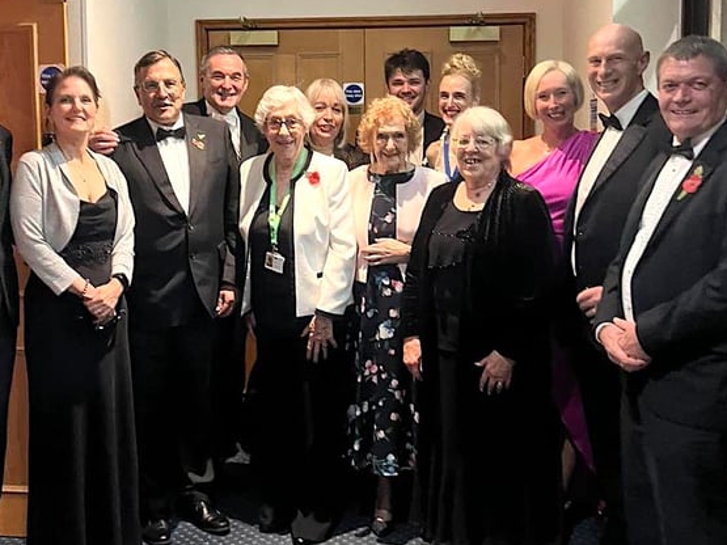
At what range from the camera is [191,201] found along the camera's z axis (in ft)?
9.91

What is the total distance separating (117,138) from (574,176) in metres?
1.52

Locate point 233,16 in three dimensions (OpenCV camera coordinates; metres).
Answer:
(-0.70, -1.38, 4.79)

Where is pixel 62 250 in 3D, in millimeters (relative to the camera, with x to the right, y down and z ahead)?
(-894, -64, 2633)

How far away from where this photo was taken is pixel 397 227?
3.01 meters

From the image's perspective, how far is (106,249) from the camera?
2.71 metres

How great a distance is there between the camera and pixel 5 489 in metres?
3.17

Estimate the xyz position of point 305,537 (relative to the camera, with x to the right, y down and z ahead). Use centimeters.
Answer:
(-20, 93, 312)

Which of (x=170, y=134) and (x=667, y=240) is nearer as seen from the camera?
(x=667, y=240)

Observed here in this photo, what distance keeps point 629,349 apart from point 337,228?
45.6 inches

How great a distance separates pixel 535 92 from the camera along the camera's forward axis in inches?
118

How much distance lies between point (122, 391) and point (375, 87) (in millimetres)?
2591

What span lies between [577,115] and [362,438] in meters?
1.93

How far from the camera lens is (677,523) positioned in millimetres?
2151

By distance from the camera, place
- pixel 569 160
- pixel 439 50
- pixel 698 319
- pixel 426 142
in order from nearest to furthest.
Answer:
1. pixel 698 319
2. pixel 569 160
3. pixel 426 142
4. pixel 439 50

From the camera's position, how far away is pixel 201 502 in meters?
3.26

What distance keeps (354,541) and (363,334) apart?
75 centimetres

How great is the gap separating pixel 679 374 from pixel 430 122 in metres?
1.87

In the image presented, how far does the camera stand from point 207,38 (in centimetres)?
482

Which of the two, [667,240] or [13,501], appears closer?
[667,240]

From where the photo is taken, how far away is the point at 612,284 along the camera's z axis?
2.38 metres

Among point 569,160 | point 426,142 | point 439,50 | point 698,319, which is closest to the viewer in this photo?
point 698,319
